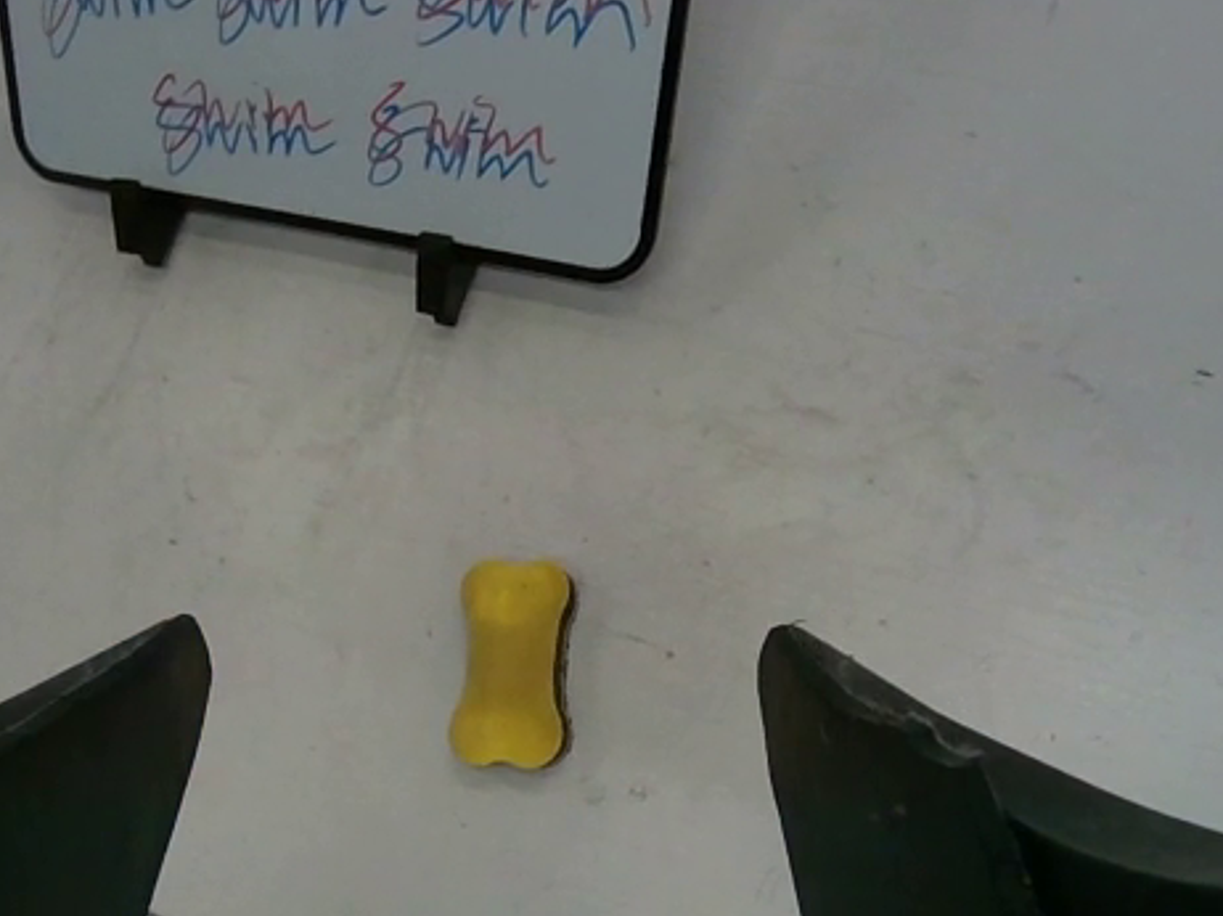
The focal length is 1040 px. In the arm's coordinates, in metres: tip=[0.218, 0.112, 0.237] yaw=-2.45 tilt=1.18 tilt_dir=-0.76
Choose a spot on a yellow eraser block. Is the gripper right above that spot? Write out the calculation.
Yellow eraser block: pixel (509, 718)
Where the gripper would land: (679, 753)
Error right in the picture ≈ -0.056 m
Error up in the picture ≈ 0.011 m
Picture right, in the arm's axes = (cos(yaw), sin(yaw)) = (cos(-2.45), sin(-2.45)) = (-0.770, -0.638)
Picture up, in the arm's axes = (-sin(yaw), cos(yaw)) = (0.638, -0.770)
Move = error right × picture right + error up × picture up = -0.056 × (-0.770, -0.638) + 0.011 × (0.638, -0.770) = (0.050, 0.027) m
Target = tip + move = (0.218, 0.112) + (0.050, 0.027) = (0.268, 0.139) m
Length of the move = √(0.050² + 0.027²) = 0.057 m
Lined up (within 0.02 m)? 0.057 ≥ 0.02, so no
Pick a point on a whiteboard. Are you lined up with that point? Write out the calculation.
Whiteboard: pixel (398, 56)
Where the gripper would land: (679, 753)
Error right in the picture ≈ -0.085 m
Error up in the picture ≈ 0.246 m
Picture right, in the arm's axes = (cos(yaw), sin(yaw)) = (cos(-2.45), sin(-2.45)) = (-0.770, -0.638)
Picture up, in the arm's axes = (-sin(yaw), cos(yaw)) = (0.638, -0.770)
Move = error right × picture right + error up × picture up = -0.085 × (-0.770, -0.638) + 0.246 × (0.638, -0.770) = (0.222, -0.135) m
Target = tip + move = (0.218, 0.112) + (0.222, -0.135) = (0.440, -0.023) m
Length of the move = √(0.222² + (-0.135)²) = 0.260 m
Lined up (within 0.02 m)? 0.260 ≥ 0.02, so no
